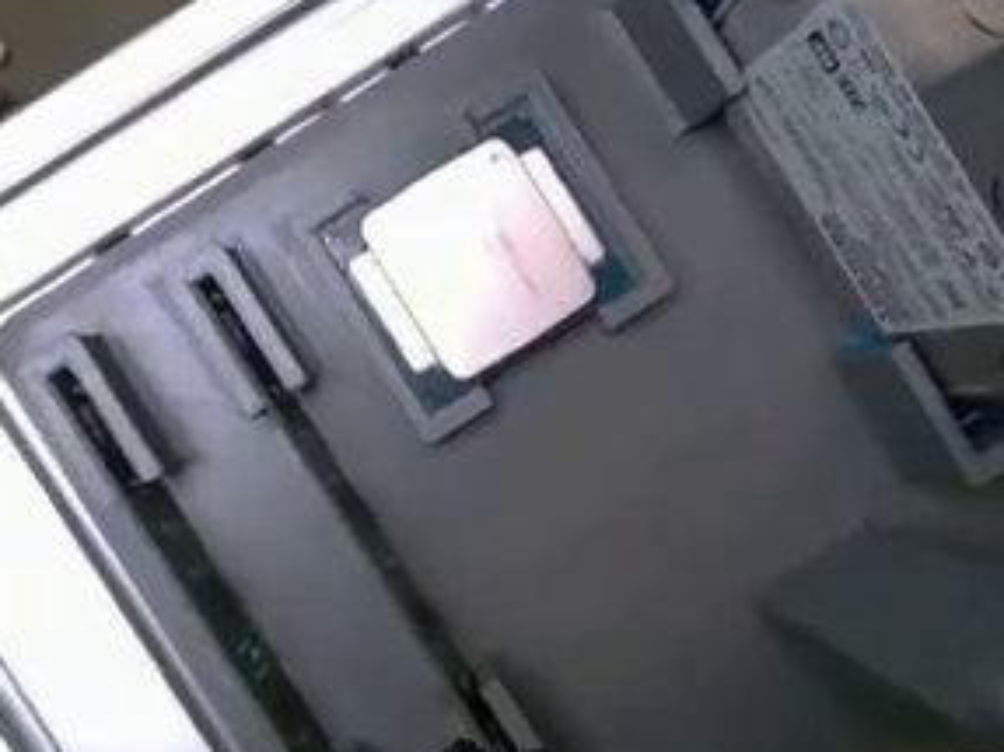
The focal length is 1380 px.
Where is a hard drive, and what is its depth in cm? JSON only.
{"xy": [967, 106], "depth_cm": 20.0}
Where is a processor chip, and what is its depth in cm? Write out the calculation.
Position in the image: (477, 264)
Opposite edges: (383, 317), (572, 204)
Size in pixels = √((572 - 383)² + (317 - 204)²) = 220 px
True size ≈ 4.8 cm
Distance from the camera = focal length × true size / size in pixels = 1380 × 4.8 / 220 = 30.1 cm
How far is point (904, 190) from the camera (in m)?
0.236
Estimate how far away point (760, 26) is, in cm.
25.5
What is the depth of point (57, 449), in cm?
31.3
